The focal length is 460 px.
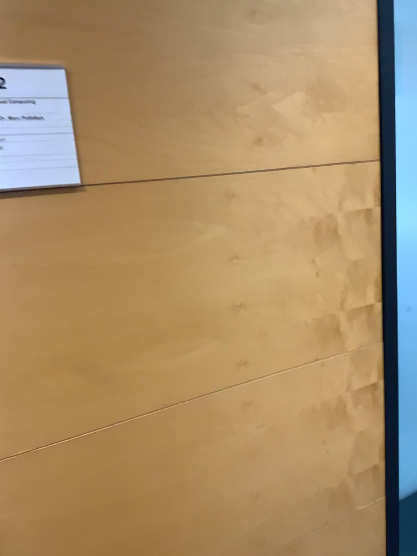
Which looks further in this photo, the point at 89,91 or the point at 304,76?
the point at 304,76

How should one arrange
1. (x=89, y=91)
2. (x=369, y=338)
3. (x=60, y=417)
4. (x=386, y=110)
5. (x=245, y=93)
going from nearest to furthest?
(x=89, y=91) → (x=60, y=417) → (x=245, y=93) → (x=386, y=110) → (x=369, y=338)

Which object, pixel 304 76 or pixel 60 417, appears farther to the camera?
pixel 304 76

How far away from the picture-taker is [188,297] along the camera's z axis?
40.4 inches

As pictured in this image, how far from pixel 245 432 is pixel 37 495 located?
19.3 inches

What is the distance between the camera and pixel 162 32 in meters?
0.92

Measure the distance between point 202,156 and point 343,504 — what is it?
41.8 inches

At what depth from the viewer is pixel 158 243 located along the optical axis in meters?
0.98

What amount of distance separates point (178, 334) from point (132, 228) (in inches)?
10.2

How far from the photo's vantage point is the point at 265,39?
1.02 meters

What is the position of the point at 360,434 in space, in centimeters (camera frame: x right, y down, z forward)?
(44, 47, 133)

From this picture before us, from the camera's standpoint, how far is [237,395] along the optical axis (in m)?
1.12

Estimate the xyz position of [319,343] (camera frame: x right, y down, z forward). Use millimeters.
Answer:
(294, 188, 1215)

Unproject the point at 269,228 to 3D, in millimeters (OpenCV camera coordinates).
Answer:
(147, -104, 1096)

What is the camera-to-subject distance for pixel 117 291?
948 millimetres

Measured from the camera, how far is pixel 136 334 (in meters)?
0.98

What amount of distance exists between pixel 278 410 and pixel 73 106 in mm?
852

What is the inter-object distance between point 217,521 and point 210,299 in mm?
559

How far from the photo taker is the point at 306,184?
113cm

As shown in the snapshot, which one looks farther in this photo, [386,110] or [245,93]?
[386,110]

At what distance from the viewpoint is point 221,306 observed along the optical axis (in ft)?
3.49

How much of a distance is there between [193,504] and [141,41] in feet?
3.37

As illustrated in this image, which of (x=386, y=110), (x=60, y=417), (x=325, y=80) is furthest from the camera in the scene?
(x=386, y=110)
